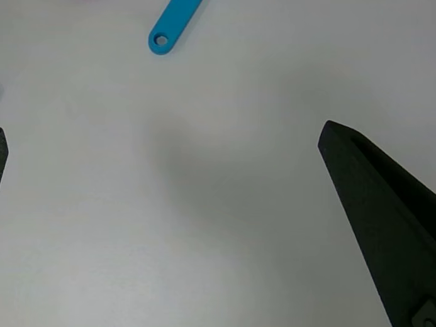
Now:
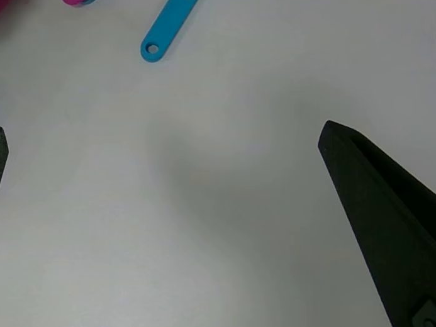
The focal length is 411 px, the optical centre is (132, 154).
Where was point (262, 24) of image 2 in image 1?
[278, 14]
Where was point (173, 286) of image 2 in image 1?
[180, 293]
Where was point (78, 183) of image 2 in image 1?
[82, 182]
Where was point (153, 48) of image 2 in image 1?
[161, 39]
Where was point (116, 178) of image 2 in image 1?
[121, 178]
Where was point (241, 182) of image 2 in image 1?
[253, 184]
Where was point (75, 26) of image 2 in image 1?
[79, 14]
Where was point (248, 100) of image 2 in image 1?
[262, 97]
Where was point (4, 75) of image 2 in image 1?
[3, 67]
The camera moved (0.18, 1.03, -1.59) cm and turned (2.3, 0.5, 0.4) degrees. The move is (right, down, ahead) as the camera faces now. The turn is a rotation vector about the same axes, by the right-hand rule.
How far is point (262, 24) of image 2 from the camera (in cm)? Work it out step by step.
Same point in image 1: (278, 14)
Lens distortion: small
Without the rotation = (278, 14) rotated by (-2.3, -0.5, -0.4) degrees = (271, 32)
Shift in x = 271 − 262 = 9 px, too small to triangulate
Estimated depth ≈ 29.9 cm
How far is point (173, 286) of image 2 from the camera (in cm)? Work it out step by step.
Same point in image 1: (180, 293)
Lens distortion: small
Without the rotation = (180, 293) rotated by (-2.3, -0.5, -0.4) degrees = (178, 311)
Shift in y = 311 − 286 = 25 px
Pixels from centre = 311 − 154 = 157 px
Depth = (focal length × move down − pixels from centre × move ahead) ÷ shift = (411 × 1.03 − 157 × (-1.59)) ÷ 25 = (423.33 − (-249.63)) ÷ 25 = 672.96 ÷ 25 = 26.9 cm
